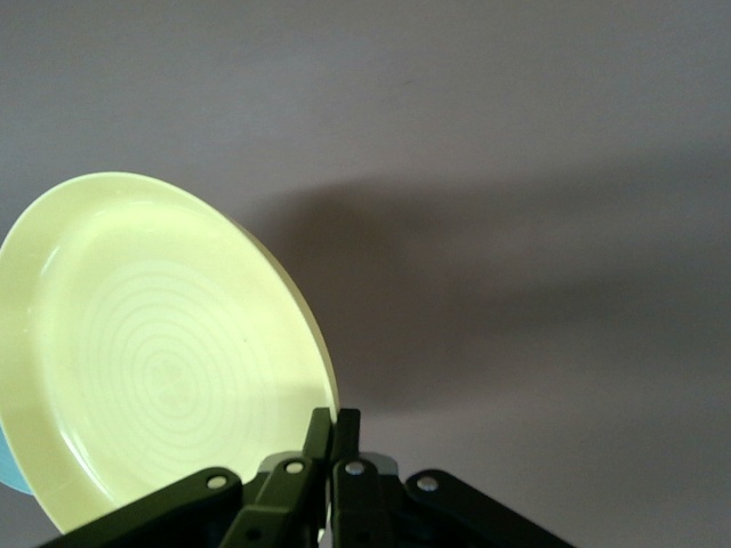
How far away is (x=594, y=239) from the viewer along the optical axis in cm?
31.3

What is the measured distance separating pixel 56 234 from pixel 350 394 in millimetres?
251

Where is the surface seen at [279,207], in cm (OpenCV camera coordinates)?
(-6.8, -5.3, 33.8)

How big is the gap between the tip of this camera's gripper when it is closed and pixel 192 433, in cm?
8.2

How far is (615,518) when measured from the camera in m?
0.38

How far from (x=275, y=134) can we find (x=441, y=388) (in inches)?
9.40

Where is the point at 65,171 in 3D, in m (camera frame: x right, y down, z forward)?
(-0.244, -0.084, 0.352)

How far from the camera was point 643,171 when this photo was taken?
0.30m

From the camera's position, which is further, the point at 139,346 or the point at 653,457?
the point at 653,457

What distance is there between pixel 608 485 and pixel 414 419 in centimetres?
17.4

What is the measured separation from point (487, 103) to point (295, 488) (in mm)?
273

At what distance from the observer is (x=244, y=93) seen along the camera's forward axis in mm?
318

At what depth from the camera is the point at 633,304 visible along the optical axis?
1.061 feet

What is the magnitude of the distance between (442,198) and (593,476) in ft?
0.88

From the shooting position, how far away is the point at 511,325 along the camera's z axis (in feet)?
1.12

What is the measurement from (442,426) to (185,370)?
0.24 metres

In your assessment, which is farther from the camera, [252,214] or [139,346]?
[252,214]

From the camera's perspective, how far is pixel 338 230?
1.106 ft

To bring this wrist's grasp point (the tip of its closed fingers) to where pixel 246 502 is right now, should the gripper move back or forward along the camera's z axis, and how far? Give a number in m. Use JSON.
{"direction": "back", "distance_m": 0.055}

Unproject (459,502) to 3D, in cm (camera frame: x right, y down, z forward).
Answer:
(2.1, 5.3, 10.2)

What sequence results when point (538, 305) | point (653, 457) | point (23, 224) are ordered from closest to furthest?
point (23, 224) → point (538, 305) → point (653, 457)

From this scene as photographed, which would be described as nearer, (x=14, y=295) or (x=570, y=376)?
(x=14, y=295)

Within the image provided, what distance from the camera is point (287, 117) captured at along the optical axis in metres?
0.32

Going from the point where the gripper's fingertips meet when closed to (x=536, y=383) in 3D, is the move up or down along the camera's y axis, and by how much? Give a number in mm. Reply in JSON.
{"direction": "down", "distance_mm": 26}

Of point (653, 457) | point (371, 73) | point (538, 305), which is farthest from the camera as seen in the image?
point (653, 457)

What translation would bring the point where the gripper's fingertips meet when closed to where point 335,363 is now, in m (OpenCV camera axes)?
(-0.017, 0.014, 0.206)

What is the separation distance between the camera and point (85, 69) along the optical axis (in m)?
0.33
